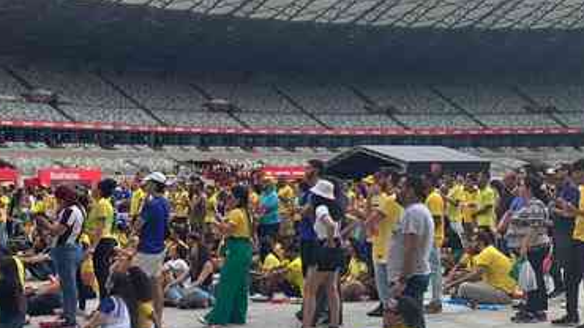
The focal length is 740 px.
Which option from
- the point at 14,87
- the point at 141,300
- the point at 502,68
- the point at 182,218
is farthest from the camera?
the point at 502,68

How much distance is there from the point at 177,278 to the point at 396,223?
381 cm

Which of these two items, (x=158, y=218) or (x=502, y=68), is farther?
(x=502, y=68)

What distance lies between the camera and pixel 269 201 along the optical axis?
41.4 ft

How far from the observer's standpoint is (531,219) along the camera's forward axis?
32.4ft

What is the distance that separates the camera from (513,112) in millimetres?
70558

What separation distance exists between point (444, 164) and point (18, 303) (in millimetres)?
18398

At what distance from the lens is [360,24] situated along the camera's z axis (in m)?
57.0

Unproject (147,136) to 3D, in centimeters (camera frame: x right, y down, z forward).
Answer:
(-1070, -206, 5416)

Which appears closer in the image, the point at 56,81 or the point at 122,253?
the point at 122,253

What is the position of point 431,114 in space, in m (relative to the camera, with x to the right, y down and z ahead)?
(12.38, -4.43, 68.24)

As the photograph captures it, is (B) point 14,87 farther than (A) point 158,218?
Yes

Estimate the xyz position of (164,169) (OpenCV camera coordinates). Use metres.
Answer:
(-8.34, 0.36, 48.03)

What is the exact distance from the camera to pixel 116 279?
689 centimetres

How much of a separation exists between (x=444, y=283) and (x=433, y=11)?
4714 cm

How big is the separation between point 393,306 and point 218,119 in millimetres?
54441

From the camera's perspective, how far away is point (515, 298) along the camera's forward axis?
11.1 meters

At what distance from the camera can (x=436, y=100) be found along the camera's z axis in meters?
70.6

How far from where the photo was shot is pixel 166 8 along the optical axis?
4838 centimetres

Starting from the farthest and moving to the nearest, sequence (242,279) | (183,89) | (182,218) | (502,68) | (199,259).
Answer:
(502,68) > (183,89) > (182,218) > (199,259) > (242,279)

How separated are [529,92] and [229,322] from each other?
6976 cm

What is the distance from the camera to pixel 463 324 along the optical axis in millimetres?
9223

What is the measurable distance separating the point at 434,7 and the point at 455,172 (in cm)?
3264
